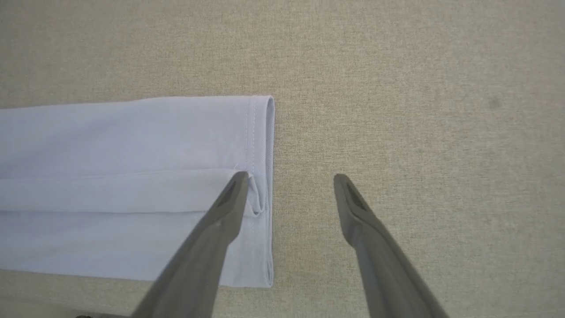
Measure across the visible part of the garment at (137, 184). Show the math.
Physical size ≈ 15.3 cm
Endpoints: (137, 100), (137, 279)
Size in pixels = 279 - 100 = 179 px
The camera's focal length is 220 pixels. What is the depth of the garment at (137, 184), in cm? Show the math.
Distance = focal length × physical size / size in pixels = 220 × 15.3 / 179 = 18.8 cm
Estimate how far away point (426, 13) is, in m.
0.20
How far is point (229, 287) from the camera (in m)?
0.17
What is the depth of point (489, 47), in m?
0.19
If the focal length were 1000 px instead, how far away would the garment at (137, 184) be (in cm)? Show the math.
Distance = focal length × physical size / size in pixels = 1000 × 15.3 / 179 = 85.5 cm
